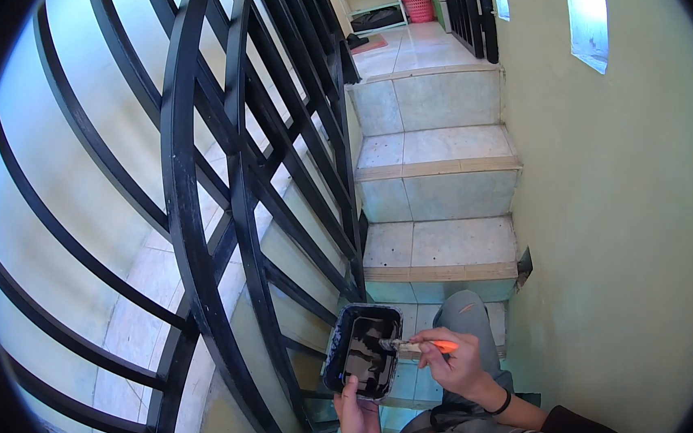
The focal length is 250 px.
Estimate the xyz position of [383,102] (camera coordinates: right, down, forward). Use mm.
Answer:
(141, -442, 885)

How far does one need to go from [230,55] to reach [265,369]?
607 millimetres

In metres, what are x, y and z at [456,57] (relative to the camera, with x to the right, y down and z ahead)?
(0.440, -0.653, 0.796)

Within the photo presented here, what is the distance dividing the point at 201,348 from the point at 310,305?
0.269 metres

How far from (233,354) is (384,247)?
76.6 cm

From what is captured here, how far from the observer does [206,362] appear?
0.326 meters

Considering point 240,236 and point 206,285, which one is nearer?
point 206,285

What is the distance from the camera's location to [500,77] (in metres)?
0.673

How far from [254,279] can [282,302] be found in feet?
0.469

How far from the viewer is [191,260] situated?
0.887 feet

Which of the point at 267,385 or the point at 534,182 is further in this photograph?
the point at 534,182

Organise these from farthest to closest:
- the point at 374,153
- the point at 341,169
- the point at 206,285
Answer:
the point at 374,153
the point at 341,169
the point at 206,285

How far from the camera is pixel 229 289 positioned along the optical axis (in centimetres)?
41.2

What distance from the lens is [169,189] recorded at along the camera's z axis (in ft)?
0.841

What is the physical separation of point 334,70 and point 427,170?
0.453 meters

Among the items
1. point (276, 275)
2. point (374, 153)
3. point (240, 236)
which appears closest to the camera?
point (240, 236)

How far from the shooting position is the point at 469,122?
0.863 m

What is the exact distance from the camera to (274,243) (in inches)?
19.72

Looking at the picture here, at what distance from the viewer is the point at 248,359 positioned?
1.266 ft

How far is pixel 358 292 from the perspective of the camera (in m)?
0.786

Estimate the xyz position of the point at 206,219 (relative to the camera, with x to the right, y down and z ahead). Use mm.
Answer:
(-380, 7, 599)

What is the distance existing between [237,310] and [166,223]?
203mm
